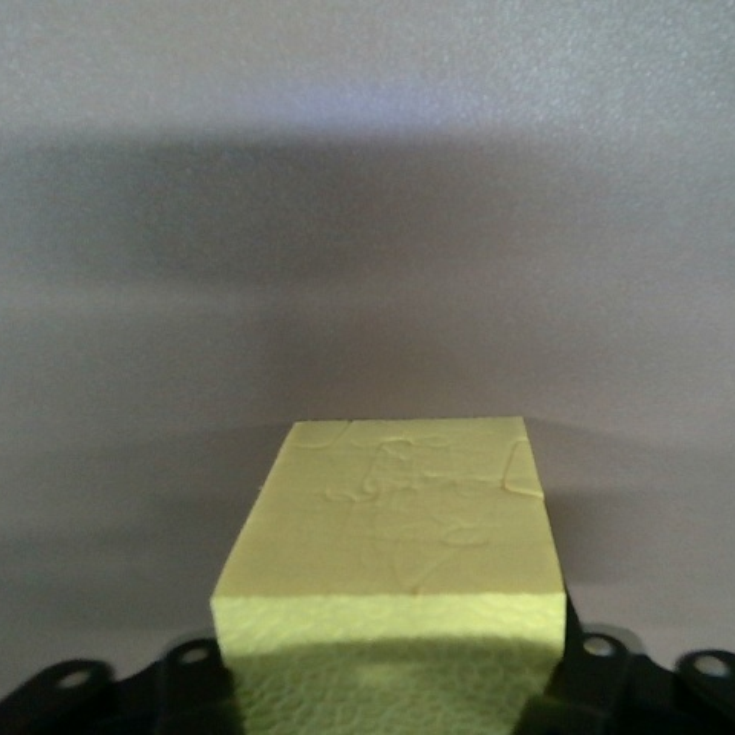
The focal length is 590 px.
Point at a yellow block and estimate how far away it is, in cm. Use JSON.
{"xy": [389, 601], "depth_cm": 9.7}
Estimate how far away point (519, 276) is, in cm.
13.8
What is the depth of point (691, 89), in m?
0.123
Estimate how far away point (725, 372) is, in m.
0.146
